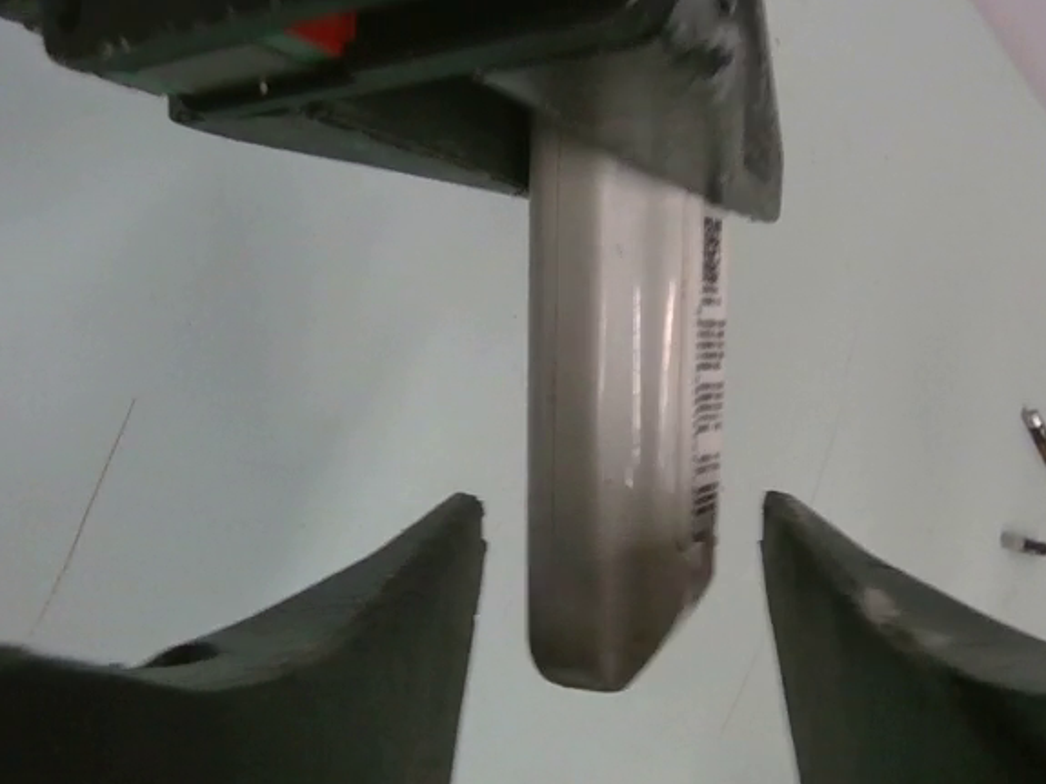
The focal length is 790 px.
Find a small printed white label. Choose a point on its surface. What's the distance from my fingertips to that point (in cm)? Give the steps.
Where the fingertips would meet: pixel (622, 513), depth ≈ 14.9 cm
Small printed white label: pixel (712, 279), depth ≈ 12.5 cm
Ahead = object depth - fingertip depth = 12.5 - 14.9 = -2.4 cm
Right of the fingertips ≈ 1.4 cm
Down from the fingertips ≈ -4.0 cm
Total distance = √(ahead² + right² + down²) = √((-2.4)² + 1.4² + (-4.0)²) = 4.9 cm
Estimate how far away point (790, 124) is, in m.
0.455
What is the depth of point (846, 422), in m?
0.429
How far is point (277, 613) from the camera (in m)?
0.090
